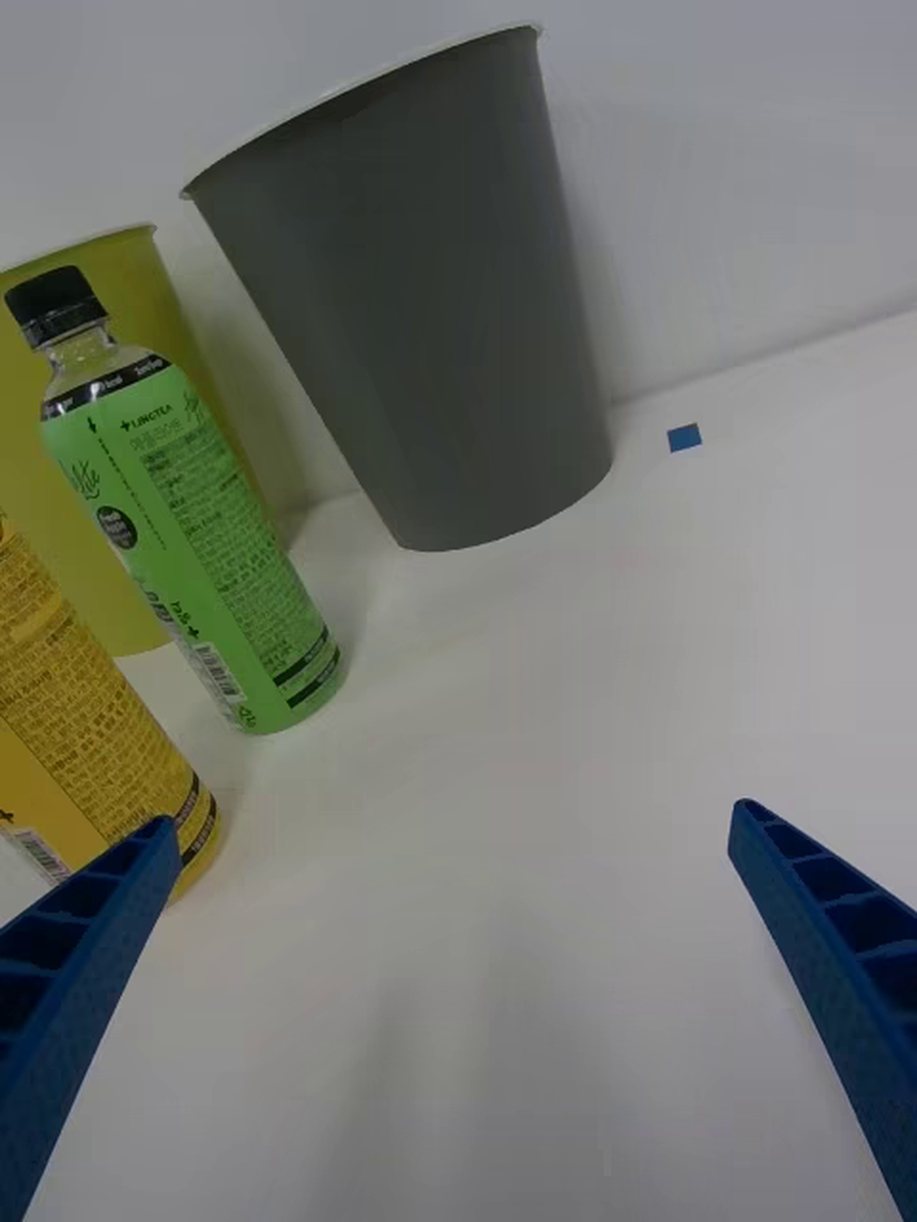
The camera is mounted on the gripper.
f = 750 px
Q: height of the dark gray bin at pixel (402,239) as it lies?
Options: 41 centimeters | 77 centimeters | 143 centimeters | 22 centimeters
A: 22 centimeters
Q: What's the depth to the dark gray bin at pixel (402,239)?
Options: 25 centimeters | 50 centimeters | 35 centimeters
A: 35 centimeters
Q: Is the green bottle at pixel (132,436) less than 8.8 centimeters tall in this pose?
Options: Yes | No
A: No
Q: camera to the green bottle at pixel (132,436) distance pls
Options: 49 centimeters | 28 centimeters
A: 28 centimeters
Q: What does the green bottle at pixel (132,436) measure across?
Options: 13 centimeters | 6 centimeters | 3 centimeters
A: 6 centimeters
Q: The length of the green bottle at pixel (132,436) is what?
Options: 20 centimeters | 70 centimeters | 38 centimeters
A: 20 centimeters
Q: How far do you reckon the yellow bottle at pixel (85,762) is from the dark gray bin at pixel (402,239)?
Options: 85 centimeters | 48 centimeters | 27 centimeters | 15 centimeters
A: 27 centimeters
